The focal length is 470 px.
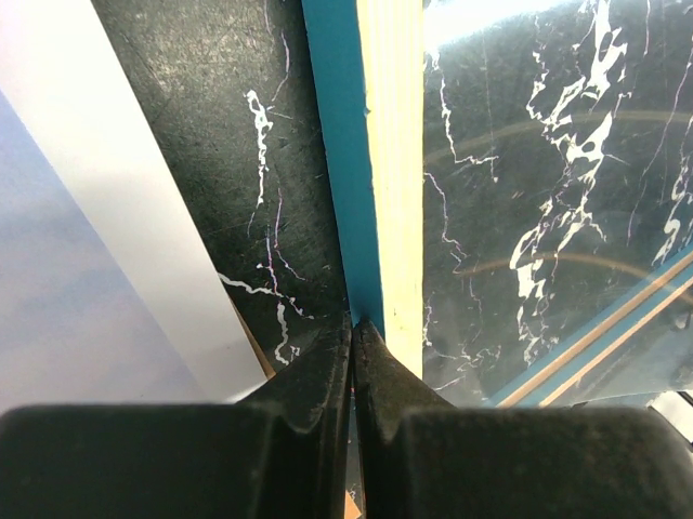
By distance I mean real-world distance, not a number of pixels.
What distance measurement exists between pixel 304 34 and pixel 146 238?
5.2cm

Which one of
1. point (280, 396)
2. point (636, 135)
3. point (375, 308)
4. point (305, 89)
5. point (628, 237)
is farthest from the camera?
point (628, 237)

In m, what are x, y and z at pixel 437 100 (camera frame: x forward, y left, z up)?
(0.128, -0.025, 0.044)

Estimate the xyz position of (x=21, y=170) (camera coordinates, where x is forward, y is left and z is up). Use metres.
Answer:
(0.077, 0.053, 0.015)

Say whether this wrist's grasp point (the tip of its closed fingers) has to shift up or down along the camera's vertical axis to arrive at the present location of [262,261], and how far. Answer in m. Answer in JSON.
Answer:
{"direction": "up", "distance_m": 0.019}

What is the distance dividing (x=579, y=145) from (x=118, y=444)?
0.196 m

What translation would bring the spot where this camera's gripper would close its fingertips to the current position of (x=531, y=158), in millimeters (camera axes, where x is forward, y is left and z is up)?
(20, -66, 56)

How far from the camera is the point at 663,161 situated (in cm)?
24.3

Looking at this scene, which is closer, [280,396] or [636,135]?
[280,396]

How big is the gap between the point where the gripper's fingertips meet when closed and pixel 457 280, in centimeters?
5.8

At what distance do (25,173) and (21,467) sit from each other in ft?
0.205

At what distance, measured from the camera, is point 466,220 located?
16.7 centimetres

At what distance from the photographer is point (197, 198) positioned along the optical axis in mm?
103

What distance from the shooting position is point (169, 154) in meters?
0.095

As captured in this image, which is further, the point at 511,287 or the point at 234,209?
the point at 511,287

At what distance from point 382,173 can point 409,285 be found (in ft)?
0.147

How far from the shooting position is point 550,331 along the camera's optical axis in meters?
0.287

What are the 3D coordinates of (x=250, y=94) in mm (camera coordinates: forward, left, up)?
(97, 20, 34)

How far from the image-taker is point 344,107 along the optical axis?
0.336ft

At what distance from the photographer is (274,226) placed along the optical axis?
4.71 inches

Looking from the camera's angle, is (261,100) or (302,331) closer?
(261,100)

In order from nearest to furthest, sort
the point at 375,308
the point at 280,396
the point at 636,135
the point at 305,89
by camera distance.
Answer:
the point at 280,396 < the point at 305,89 < the point at 375,308 < the point at 636,135

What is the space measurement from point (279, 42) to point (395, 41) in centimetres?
2.4

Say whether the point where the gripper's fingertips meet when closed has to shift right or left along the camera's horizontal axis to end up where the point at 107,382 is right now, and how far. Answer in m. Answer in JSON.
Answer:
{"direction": "left", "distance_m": 0.057}

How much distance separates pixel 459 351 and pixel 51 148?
0.627ft

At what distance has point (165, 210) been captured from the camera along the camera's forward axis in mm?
92

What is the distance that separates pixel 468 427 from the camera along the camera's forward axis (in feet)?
0.105
